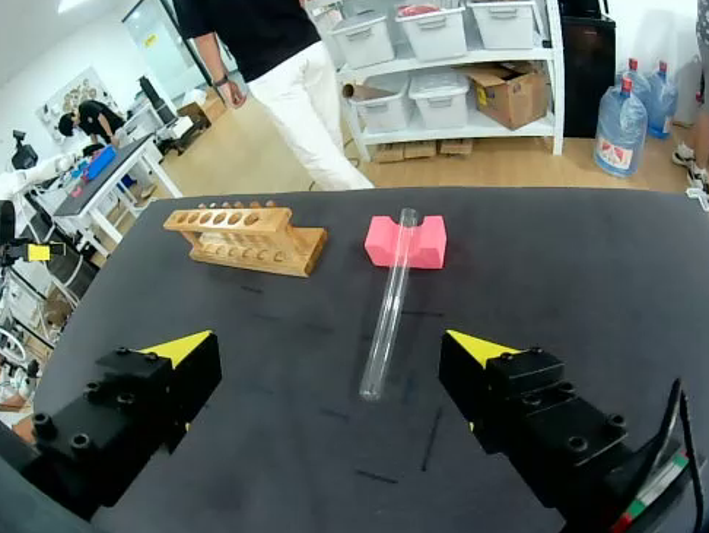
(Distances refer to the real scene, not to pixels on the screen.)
[INFO] dist point (x=353, y=256) to point (x=134, y=28): 5.755 m
[INFO] distance point (x=117, y=69) to point (x=127, y=295): 5.237 m
[INFO] point (x=117, y=205) distance from viewpoint: 3.110 m
[INFO] point-to-point distance point (x=571, y=53)–point (x=416, y=475): 1.702 m
[INFO] farther of point (x=571, y=53) and point (x=127, y=295): point (x=571, y=53)
[INFO] depth separation point (x=416, y=475) to point (x=353, y=256): 0.161 m
